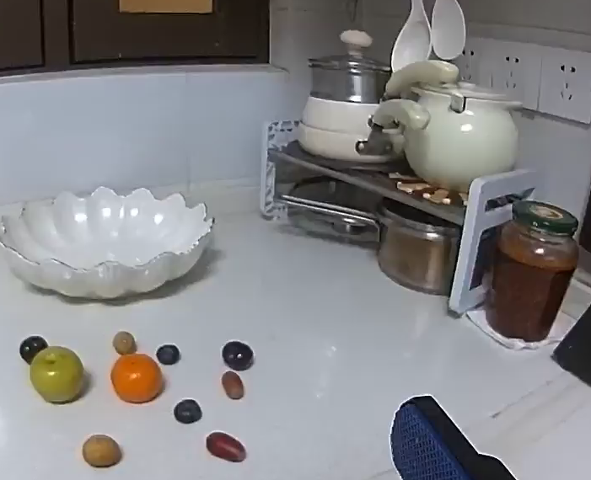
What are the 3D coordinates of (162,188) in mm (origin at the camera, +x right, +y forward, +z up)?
(-218, 836, 86)

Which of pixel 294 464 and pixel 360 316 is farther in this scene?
pixel 360 316

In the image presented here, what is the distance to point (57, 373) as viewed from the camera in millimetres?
393

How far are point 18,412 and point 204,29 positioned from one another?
0.70m

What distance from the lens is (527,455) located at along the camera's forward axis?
0.40 meters

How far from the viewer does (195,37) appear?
842mm

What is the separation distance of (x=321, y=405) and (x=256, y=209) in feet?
1.74

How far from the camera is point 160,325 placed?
54.9cm

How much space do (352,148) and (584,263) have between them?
0.37 m

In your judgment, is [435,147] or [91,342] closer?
[91,342]

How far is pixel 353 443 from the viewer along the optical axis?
0.41 m

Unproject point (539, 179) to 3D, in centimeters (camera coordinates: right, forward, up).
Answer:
(34.2, 66.0, 8.1)

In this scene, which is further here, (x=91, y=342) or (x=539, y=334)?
(x=539, y=334)

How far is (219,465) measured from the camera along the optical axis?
37.0cm

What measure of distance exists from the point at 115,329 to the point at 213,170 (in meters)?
0.41

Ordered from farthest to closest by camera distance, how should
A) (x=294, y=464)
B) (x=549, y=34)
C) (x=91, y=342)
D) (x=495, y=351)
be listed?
(x=549, y=34) > (x=495, y=351) > (x=91, y=342) > (x=294, y=464)

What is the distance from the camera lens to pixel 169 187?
0.84 m

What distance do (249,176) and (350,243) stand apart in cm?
22.4

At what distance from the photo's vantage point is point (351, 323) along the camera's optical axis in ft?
1.95

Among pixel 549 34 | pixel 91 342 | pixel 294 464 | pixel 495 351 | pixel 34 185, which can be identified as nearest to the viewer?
pixel 294 464

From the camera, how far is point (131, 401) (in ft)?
1.38

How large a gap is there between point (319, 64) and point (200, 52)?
0.24m

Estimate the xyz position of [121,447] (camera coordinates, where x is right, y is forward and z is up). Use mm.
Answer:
(-131, 371, -166)
